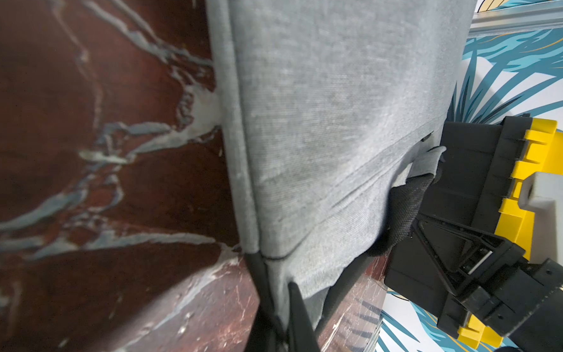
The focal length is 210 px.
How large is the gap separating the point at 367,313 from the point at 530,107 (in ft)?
1.728

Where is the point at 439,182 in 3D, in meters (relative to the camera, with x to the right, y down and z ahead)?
(0.296, 0.010, 0.402)

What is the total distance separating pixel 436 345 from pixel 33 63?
0.772 meters

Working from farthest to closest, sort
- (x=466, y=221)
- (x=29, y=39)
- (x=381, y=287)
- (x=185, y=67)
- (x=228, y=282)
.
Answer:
1. (x=381, y=287)
2. (x=466, y=221)
3. (x=228, y=282)
4. (x=185, y=67)
5. (x=29, y=39)

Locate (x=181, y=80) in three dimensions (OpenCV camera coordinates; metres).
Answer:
(-0.032, -0.028, 0.067)

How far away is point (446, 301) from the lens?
0.374 metres

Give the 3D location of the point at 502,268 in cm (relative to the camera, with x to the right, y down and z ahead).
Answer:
(20.3, 7.9, 19.9)

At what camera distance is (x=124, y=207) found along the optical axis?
64 millimetres

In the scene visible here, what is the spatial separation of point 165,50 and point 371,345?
71.5 centimetres

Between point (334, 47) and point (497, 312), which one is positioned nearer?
point (334, 47)

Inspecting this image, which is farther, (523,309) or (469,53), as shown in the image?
(469,53)

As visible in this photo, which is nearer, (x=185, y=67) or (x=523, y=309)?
(x=185, y=67)

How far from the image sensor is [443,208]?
395 millimetres

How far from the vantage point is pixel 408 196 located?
181 millimetres

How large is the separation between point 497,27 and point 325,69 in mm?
686

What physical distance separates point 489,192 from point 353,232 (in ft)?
1.167

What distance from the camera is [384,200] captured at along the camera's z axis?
0.175 metres

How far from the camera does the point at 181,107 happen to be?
6.9 centimetres

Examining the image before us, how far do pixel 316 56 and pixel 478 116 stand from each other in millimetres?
644

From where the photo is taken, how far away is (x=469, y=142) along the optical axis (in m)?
0.373

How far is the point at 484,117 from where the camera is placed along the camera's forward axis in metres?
0.497

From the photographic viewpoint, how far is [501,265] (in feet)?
0.657

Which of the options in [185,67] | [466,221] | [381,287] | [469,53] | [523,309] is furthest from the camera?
[469,53]
